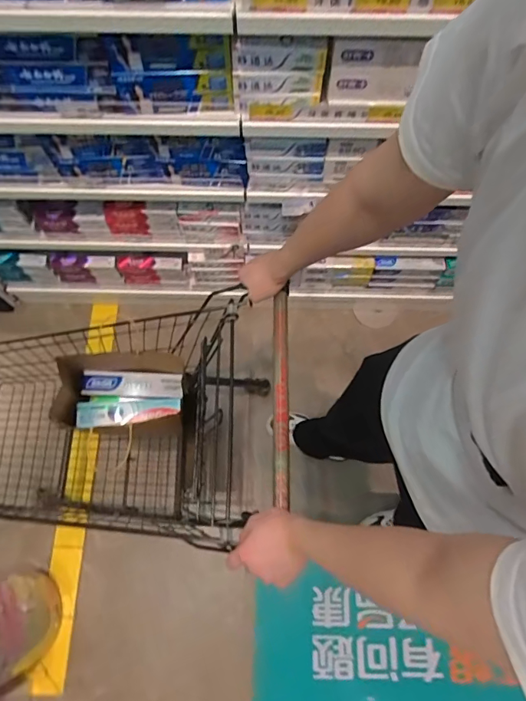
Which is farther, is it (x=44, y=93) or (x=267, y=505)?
(x=267, y=505)

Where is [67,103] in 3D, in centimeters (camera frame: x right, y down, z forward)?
(-41.6, -52.4, 94.0)

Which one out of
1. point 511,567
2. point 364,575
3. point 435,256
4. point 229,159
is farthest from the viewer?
point 435,256

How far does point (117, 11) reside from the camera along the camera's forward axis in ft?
2.443

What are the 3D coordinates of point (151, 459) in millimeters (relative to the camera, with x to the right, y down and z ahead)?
(-295, 287, 1171)

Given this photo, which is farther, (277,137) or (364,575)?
(277,137)

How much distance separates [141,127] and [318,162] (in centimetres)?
42.1

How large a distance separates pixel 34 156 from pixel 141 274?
0.528m

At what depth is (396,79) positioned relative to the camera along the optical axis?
0.883m

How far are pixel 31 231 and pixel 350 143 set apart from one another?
103.8 cm

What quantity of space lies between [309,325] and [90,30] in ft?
3.855

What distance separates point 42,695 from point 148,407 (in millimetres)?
1023

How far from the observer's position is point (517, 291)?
0.309 m

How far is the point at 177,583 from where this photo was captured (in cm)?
144.2

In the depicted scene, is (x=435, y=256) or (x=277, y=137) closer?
(x=277, y=137)

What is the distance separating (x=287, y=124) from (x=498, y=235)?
2.545 feet

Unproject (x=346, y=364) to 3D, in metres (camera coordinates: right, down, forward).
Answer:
(0.306, 0.052, 1.614)

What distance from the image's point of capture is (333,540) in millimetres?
493

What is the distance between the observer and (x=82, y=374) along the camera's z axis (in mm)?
1031

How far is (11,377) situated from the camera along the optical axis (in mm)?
1134

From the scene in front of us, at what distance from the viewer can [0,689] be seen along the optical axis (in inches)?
46.62

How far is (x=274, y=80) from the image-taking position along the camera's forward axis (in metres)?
0.887

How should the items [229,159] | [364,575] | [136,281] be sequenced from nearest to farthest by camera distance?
[364,575], [229,159], [136,281]
